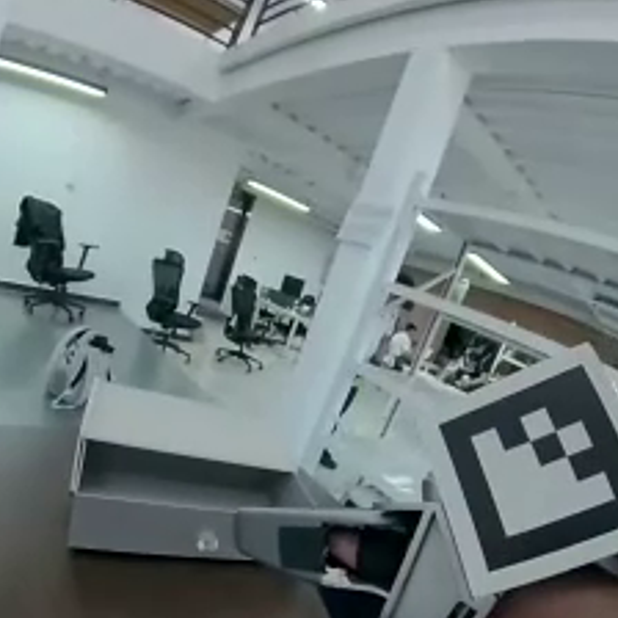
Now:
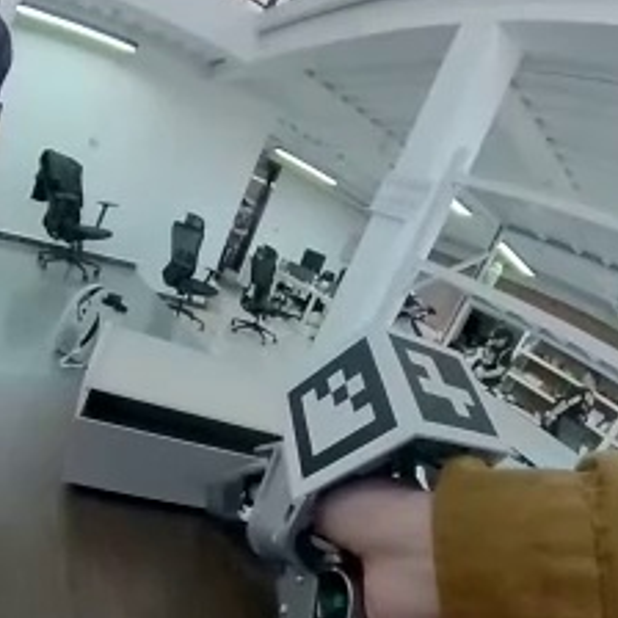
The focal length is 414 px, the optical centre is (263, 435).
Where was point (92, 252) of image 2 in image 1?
[76, 293]
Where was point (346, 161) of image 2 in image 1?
[316, 187]
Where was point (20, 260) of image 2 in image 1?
[7, 305]
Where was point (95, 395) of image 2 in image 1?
[93, 445]
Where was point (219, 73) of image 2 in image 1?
[187, 112]
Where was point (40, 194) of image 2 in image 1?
[22, 240]
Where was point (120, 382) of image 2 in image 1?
[117, 431]
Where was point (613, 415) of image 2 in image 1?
hidden
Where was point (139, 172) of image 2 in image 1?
[116, 212]
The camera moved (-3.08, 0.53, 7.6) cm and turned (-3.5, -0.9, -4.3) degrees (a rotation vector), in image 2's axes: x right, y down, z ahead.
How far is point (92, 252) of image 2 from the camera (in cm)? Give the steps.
In image 1: (76, 293)
Lens distortion: too large to triangulate
Depth ≈ 437.7 cm
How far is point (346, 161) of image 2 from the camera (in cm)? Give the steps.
In image 1: (316, 187)
Lens distortion: too large to triangulate
Depth ≈ 492.9 cm
